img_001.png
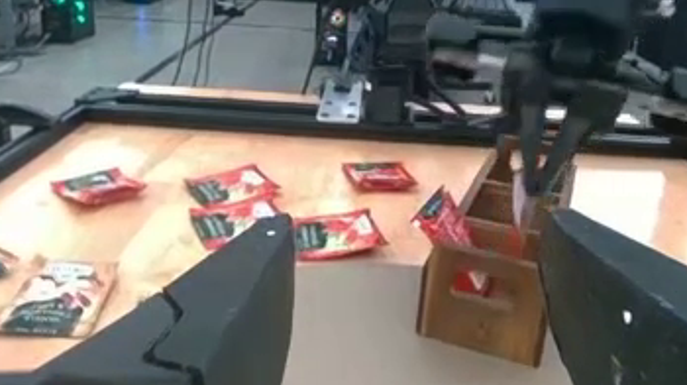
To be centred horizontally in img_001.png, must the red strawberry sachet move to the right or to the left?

left

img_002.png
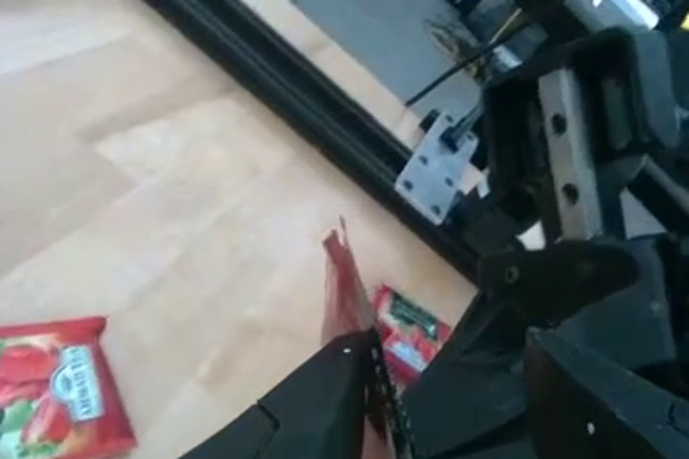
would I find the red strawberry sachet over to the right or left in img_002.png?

left

